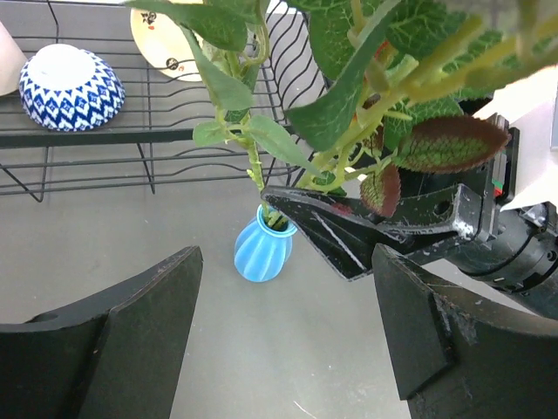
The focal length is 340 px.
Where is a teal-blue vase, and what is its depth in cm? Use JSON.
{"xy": [262, 248], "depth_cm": 31.7}
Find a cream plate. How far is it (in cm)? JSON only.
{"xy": [161, 43], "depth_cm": 47.2}
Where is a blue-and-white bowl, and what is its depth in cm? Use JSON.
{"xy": [71, 91], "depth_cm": 38.4}
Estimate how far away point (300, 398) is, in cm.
35.0
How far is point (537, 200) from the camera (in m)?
0.16
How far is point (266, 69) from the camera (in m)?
0.55
